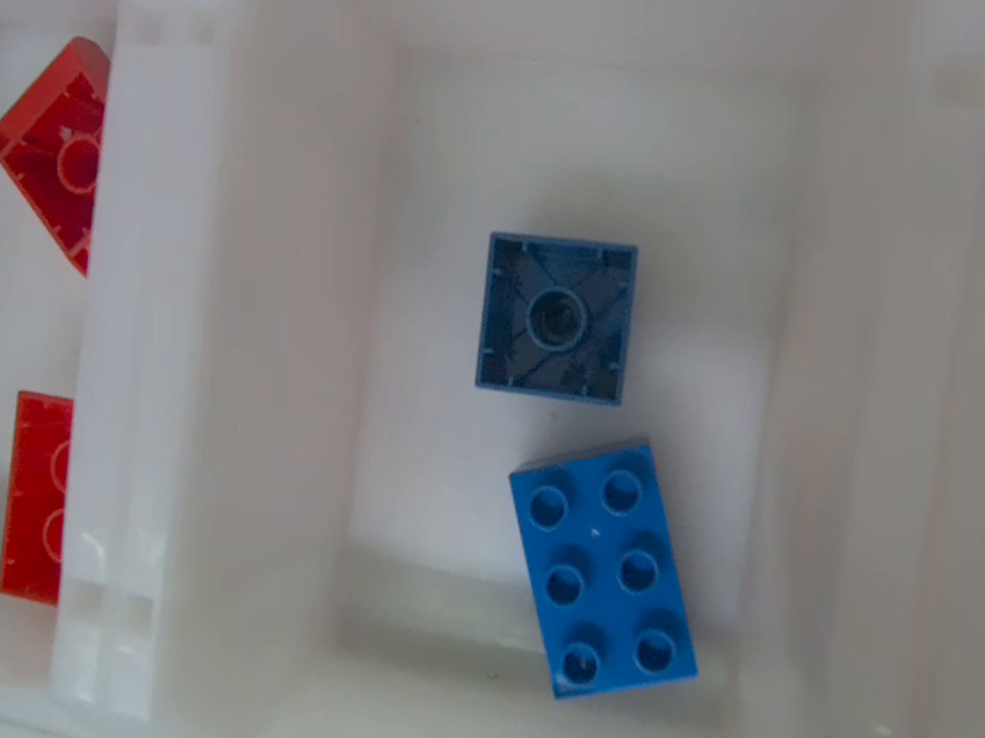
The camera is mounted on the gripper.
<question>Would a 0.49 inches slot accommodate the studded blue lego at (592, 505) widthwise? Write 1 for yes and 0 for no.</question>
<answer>0</answer>
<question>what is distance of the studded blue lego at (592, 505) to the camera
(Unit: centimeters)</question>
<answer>Roughly 16.8 centimeters.</answer>
